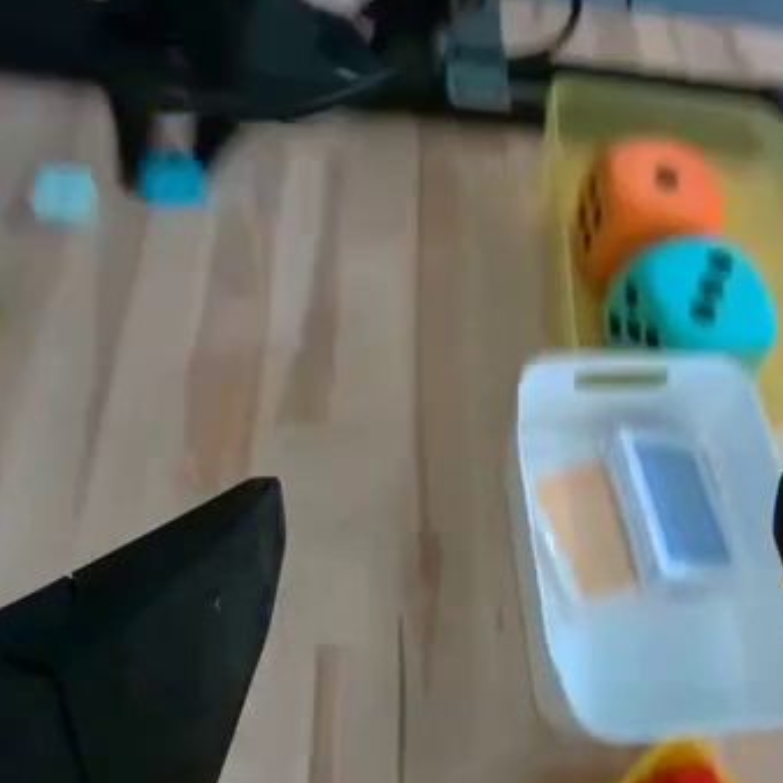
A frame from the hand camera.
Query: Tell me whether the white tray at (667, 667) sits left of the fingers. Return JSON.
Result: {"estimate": false}
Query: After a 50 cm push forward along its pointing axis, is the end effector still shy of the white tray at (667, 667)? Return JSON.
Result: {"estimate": false}
